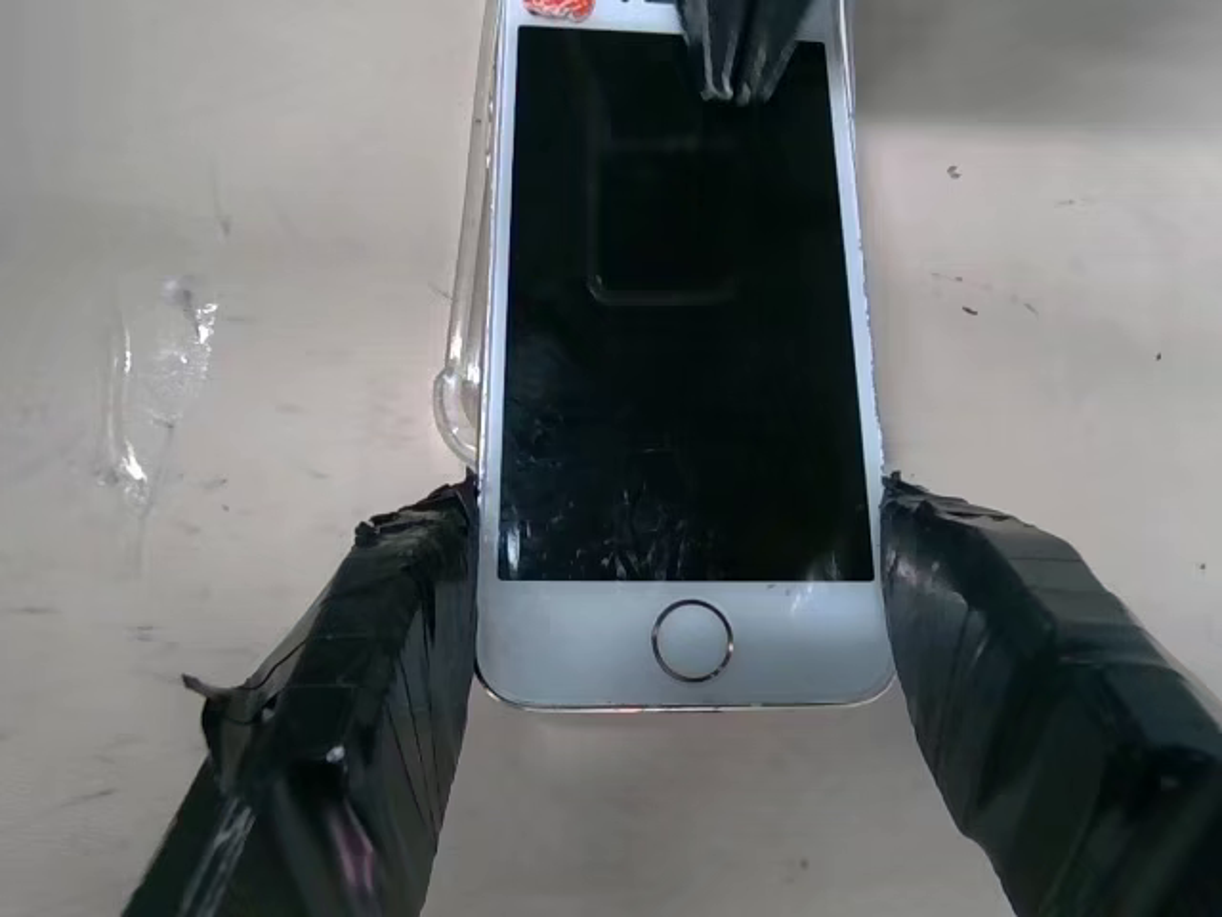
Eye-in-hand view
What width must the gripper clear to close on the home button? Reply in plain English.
Around 1.0 cm, I'd say.

